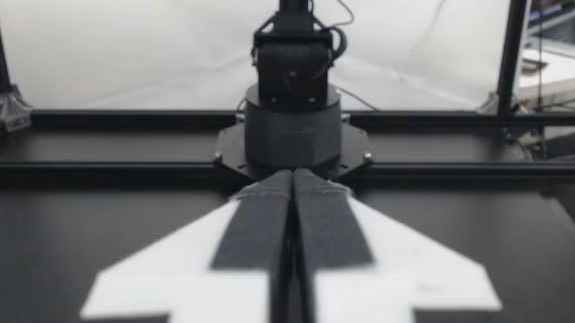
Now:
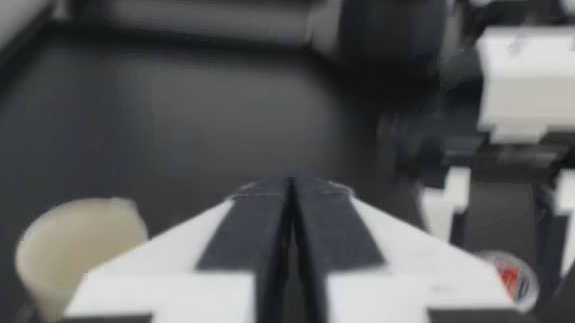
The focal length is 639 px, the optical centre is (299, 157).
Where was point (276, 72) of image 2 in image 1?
[189, 189]
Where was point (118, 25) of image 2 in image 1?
[34, 160]
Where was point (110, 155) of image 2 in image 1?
[29, 280]
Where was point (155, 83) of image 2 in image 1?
[72, 210]
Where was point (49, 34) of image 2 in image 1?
out of view
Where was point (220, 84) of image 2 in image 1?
[136, 205]
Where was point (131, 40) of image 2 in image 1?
[48, 173]
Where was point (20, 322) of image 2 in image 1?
out of view
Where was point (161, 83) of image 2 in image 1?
[78, 209]
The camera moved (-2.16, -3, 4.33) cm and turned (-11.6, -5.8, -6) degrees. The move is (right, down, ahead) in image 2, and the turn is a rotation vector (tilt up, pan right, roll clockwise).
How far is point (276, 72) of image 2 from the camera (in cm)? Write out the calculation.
Same point in image 1: (189, 189)
Lens distortion: small
Corrected for the turn = (189, 189) rotated by (11.6, 5.8, 6) degrees = (258, 51)
Parallax in y = 51 - 72 = -21 px
Pixels from centre = 51 - 157 = -106 px
Depth = (focal length * move down - pixels from centre * move ahead) / parallax = (639 * (-3) - (-106) * 4.33) / (-21) = (-1917 - (-458.98)) / (-21) = -1458.02 / (-21) = 69.4 cm
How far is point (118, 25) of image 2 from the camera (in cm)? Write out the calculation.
Same point in image 1: (34, 160)
Lens distortion: small
Corrected for the turn = (34, 160) rotated by (11.6, 5.8, 6) degrees = (110, 7)
Parallax in y = 7 - 25 = -18 px
Pixels from centre = 7 - 157 = -150 px
Depth = (focal length * move down - pixels from centre * move ahead) / parallax = (639 * (-3) - (-150) * 4.33) / (-18) = (-1917 - (-649.5)) / (-18) = -1267.5 / (-18) = 70.4 cm
